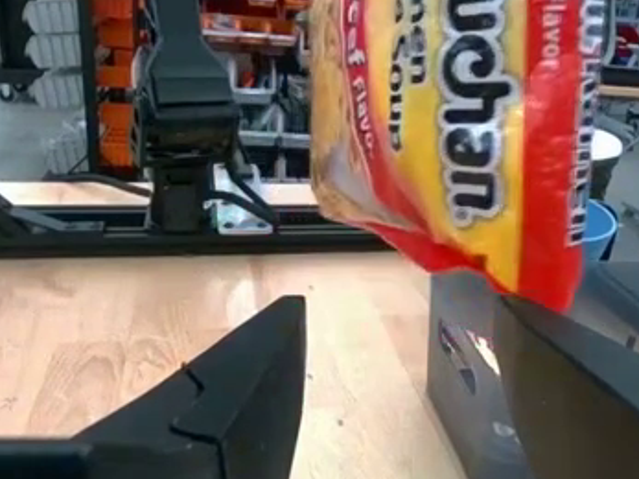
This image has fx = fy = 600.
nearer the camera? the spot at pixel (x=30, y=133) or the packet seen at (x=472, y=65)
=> the packet seen at (x=472, y=65)
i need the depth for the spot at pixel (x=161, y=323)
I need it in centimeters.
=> 44.6cm
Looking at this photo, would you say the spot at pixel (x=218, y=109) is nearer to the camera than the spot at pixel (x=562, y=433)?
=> no
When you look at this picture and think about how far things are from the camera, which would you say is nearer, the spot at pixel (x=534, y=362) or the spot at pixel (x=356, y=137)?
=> the spot at pixel (x=534, y=362)
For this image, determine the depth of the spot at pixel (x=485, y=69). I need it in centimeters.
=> 11.2cm
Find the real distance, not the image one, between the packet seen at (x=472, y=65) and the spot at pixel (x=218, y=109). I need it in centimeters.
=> 41.2cm
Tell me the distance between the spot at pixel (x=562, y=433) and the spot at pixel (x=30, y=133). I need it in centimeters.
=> 349.5cm
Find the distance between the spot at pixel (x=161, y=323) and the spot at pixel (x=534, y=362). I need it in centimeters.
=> 39.1cm
